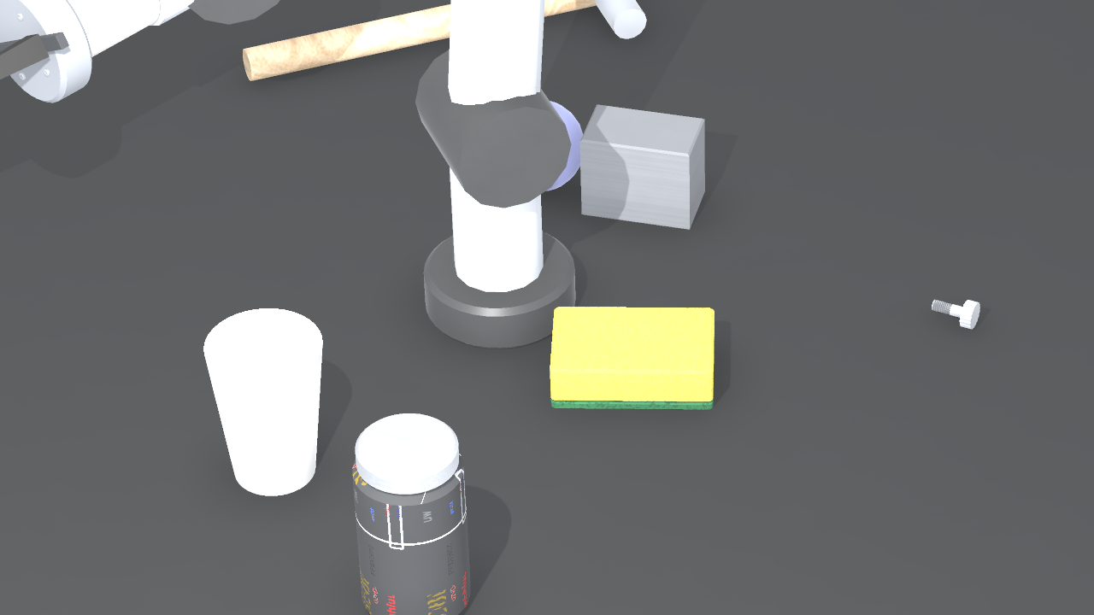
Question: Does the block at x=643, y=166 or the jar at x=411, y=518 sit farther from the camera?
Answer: The block

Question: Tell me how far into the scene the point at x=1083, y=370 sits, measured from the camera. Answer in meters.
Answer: 2.55 m

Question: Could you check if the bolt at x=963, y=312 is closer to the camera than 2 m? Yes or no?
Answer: No

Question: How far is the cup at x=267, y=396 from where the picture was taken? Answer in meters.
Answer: 2.41 m

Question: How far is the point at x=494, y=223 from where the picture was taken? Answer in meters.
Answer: 2.54 m

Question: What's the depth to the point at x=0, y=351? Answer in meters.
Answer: 2.60 m

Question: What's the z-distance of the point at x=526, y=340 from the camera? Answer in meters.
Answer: 2.58 m

